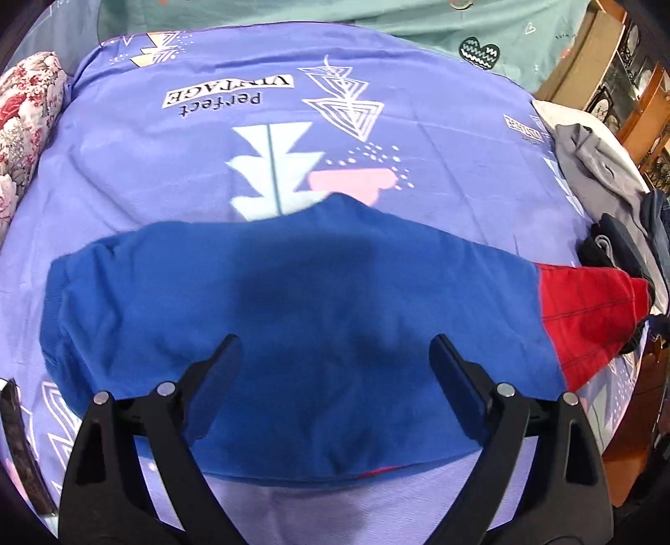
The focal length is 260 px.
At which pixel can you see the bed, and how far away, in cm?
(167, 167), 20.6 cm

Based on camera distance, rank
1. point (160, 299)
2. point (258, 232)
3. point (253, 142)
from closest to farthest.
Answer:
point (160, 299) → point (258, 232) → point (253, 142)

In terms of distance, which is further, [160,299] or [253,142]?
[253,142]

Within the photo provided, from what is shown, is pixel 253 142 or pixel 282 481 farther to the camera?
pixel 253 142

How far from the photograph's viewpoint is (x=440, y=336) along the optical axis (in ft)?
0.338

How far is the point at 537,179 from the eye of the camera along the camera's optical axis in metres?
0.344

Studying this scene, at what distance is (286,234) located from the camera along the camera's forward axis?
0.561ft

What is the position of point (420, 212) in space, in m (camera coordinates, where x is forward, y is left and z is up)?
(0.241, -0.084, 0.054)

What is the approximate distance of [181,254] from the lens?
14.9cm

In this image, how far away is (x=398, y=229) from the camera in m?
0.198

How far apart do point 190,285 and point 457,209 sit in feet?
0.853

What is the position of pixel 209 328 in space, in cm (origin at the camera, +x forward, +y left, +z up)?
(13.8, 7.4, -3.6)

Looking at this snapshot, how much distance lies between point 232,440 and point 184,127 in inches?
11.80

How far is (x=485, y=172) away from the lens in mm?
298

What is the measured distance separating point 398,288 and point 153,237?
17.5 cm

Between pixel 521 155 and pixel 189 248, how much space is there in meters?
0.536

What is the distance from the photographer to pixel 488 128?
1.169 feet

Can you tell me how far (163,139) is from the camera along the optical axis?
21.4 cm
